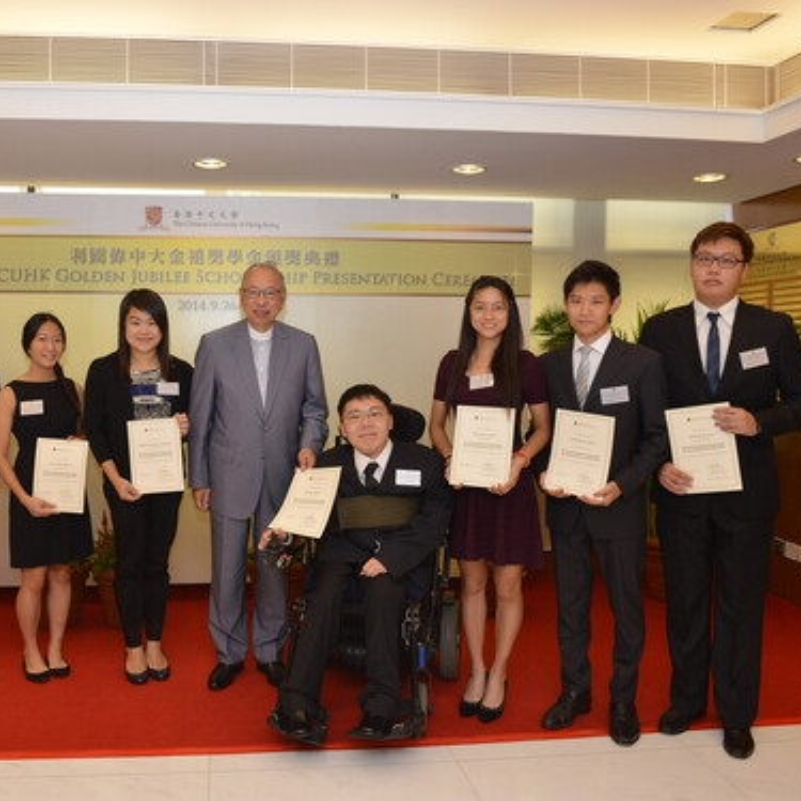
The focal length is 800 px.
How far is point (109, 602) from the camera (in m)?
4.820
